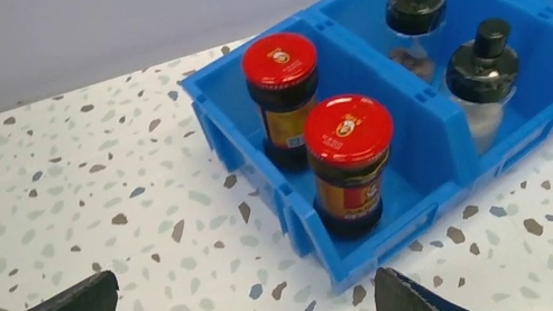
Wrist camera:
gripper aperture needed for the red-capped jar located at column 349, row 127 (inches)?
About 2.3 inches, judging by the image.
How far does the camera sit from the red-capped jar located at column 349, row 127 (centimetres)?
That's 32.5 centimetres.
